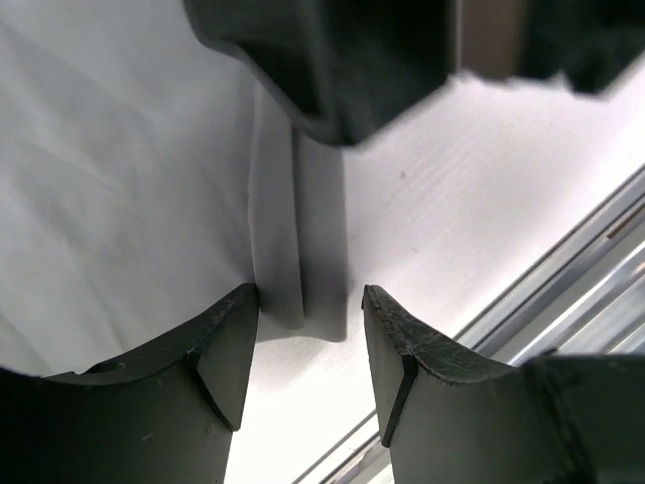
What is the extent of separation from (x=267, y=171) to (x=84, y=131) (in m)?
0.058

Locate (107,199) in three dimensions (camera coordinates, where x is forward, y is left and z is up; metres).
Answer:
(0.130, 0.072, 0.016)

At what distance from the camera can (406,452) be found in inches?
2.89

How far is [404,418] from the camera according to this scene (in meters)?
0.075

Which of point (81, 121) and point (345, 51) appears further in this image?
point (81, 121)

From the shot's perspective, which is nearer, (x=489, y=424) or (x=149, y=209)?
(x=489, y=424)

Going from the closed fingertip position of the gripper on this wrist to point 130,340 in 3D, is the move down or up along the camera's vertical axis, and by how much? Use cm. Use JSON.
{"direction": "down", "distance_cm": 2.0}

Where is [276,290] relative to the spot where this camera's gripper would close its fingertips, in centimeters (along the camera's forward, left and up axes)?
(0.3, 1.3, 0.0)

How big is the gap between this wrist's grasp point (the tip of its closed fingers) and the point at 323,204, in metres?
0.033

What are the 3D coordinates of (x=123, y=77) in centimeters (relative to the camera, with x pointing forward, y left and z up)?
(11.7, 6.1, 5.1)

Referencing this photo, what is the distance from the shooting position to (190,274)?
0.146 meters

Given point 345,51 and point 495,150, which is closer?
point 345,51

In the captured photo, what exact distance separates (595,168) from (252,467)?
0.206m

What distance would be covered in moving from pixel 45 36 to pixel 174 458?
0.116 meters

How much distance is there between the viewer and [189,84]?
0.121m

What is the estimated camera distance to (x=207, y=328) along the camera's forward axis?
9.8 centimetres

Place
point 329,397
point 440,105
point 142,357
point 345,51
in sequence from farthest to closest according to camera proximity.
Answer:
point 329,397
point 440,105
point 142,357
point 345,51

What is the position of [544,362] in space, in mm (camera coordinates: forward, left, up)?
(34, -19, -10)

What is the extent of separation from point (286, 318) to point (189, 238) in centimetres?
4.9

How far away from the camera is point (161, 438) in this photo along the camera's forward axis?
0.064 metres

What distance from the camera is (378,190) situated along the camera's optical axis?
5.82 inches

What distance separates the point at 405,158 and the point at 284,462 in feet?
0.512

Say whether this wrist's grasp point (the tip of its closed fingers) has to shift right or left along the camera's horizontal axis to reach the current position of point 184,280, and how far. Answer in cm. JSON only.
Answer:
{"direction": "left", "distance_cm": 4.6}

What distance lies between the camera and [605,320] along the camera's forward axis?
0.662 ft

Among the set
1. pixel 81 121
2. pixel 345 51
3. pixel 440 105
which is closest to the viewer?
pixel 345 51

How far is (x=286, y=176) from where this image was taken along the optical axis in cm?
13.9

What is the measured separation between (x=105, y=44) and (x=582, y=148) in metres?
0.175
